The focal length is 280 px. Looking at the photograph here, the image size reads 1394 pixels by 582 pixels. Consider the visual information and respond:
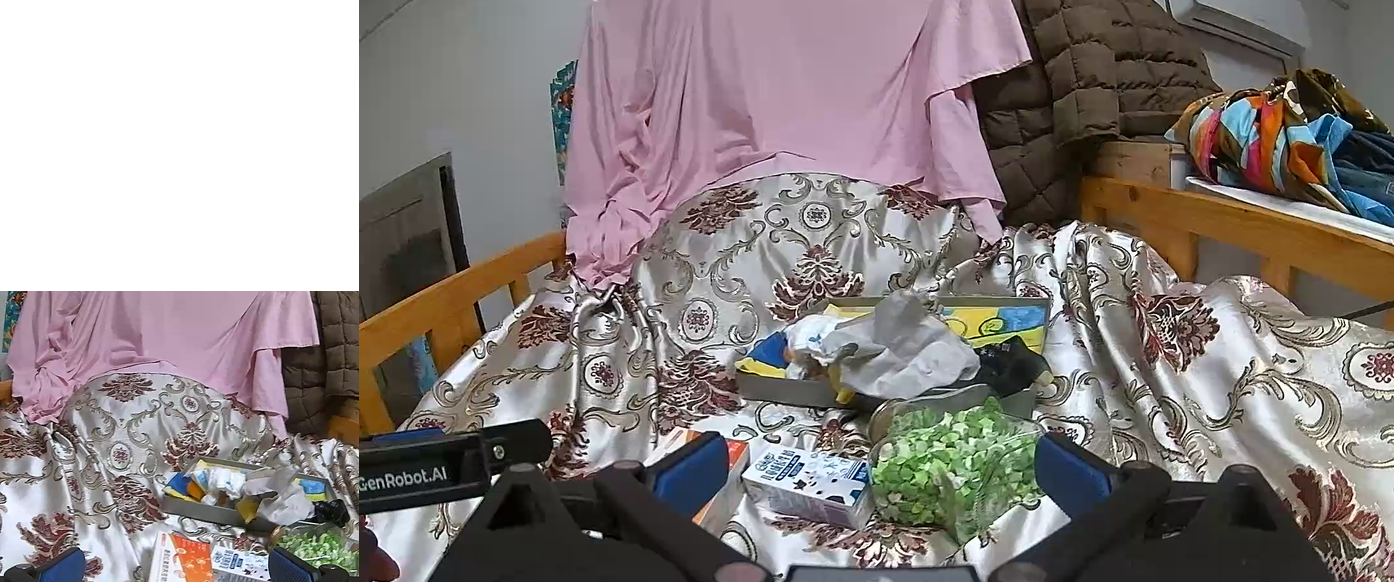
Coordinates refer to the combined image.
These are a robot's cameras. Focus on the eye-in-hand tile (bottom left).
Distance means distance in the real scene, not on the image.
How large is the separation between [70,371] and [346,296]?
43.28 inches

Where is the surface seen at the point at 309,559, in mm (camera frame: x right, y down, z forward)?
(185, 167, 343)

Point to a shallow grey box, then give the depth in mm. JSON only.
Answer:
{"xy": [196, 510], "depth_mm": 504}

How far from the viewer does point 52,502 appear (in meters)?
0.359

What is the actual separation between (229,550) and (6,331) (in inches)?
50.11

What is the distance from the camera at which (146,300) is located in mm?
1096

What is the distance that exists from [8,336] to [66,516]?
1110 mm

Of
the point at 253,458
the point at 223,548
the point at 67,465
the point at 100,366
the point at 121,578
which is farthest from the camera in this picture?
the point at 100,366

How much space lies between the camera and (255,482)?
455 millimetres

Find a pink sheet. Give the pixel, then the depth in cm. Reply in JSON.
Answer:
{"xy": [166, 307], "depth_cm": 112.9}

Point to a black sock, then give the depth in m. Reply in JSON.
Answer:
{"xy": [331, 510], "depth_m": 0.446}

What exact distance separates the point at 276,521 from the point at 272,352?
0.709m

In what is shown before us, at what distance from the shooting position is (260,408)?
0.959 meters

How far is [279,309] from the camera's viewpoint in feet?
3.179

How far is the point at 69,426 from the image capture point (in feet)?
2.322

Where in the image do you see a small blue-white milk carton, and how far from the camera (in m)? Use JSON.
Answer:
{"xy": [240, 571], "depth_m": 0.345}

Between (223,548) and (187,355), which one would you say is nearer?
(223,548)

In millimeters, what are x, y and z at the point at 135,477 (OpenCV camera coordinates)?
(-94, 89, 607)

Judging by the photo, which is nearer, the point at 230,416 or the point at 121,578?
the point at 121,578

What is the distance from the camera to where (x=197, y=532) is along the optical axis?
46.9 cm

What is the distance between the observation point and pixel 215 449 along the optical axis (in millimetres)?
772

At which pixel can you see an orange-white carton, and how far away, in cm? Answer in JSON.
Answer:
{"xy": [181, 577], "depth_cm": 28.4}
